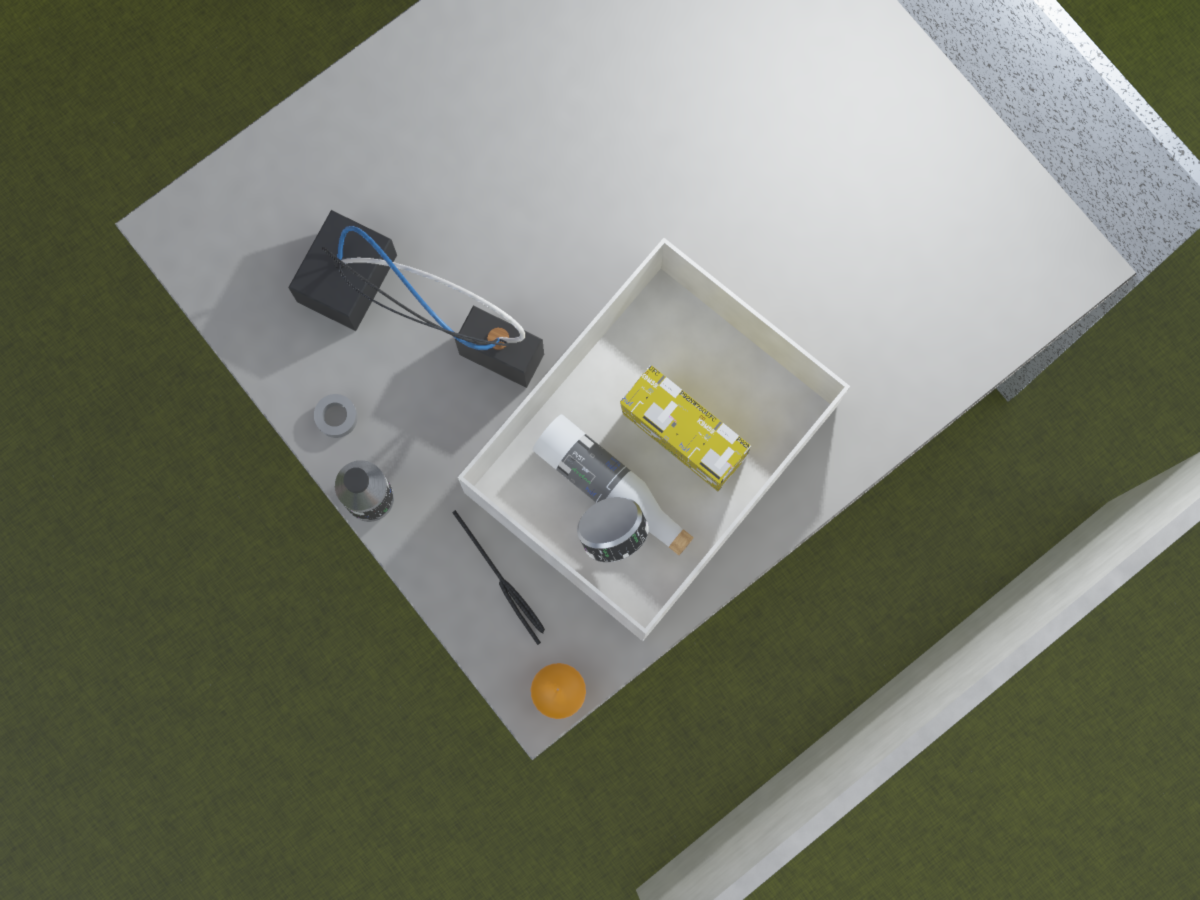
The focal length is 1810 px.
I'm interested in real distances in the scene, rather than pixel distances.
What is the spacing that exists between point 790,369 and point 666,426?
0.697 ft

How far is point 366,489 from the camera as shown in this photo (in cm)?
221.4

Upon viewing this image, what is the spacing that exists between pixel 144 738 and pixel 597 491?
117.0cm

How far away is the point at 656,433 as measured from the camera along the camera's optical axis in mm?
2260

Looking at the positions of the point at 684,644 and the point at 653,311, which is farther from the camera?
the point at 684,644

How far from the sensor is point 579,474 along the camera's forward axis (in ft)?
7.508

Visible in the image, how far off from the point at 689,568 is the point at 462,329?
1.384ft

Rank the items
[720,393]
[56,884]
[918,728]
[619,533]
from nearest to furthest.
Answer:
[918,728]
[619,533]
[720,393]
[56,884]

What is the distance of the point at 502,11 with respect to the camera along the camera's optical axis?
246.1 centimetres

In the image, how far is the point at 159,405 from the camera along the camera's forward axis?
3159 mm

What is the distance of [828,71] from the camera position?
2448 millimetres

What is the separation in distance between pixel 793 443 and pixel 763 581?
79.3cm

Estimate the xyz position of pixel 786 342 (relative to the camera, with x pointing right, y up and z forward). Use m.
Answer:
(0.234, 0.135, 2.265)

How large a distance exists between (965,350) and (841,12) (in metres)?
0.497

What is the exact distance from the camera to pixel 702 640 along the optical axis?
308.9 cm

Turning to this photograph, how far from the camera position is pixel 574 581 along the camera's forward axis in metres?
2.281

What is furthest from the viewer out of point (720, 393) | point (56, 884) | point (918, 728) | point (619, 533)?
point (56, 884)

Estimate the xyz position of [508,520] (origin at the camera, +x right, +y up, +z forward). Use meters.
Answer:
(-0.113, -0.087, 2.221)

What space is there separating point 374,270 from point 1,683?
1.221 m

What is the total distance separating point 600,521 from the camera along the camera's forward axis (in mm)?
2237

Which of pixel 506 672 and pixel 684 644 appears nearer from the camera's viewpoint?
pixel 506 672

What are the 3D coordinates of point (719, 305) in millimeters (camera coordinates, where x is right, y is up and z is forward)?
(155, 187, 2342)

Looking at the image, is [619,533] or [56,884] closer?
[619,533]
